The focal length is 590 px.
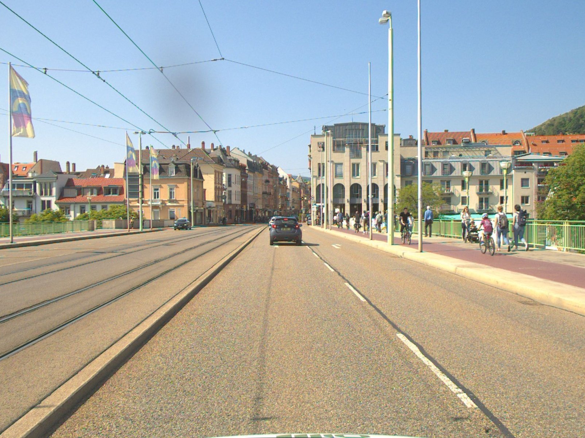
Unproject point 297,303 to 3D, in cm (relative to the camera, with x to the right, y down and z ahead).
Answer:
(9, 141, 1029)

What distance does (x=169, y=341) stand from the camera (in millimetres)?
7095

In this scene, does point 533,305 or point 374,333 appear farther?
point 533,305

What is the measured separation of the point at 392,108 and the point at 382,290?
17897mm

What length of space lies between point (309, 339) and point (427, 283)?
6827mm

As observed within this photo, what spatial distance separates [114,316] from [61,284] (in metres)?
4.61

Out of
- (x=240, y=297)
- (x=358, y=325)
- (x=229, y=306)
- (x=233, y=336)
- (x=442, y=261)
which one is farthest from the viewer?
(x=442, y=261)

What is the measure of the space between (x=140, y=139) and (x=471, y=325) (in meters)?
62.3

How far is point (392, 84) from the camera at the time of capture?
28.6 meters

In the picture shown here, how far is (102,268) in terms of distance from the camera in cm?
1649

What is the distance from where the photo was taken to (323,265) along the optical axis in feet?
59.9

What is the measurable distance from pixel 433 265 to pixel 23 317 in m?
13.0

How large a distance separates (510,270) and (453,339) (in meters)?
7.82

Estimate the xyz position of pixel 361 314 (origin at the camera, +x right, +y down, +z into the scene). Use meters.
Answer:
(1.08, 1.43, 9.32)

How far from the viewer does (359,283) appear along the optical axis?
13384 millimetres

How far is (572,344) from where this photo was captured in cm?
716

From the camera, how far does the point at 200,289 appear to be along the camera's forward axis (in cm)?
1218

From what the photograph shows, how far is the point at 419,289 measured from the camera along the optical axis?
12.4 m

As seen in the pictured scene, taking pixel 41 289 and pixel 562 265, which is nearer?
pixel 41 289

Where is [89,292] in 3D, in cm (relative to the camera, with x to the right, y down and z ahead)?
(-387, 134, 1128)

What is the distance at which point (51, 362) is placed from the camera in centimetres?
578

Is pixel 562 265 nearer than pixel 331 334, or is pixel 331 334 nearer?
pixel 331 334

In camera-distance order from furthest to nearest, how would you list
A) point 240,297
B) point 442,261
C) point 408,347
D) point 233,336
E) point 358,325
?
point 442,261 > point 240,297 > point 358,325 > point 233,336 > point 408,347
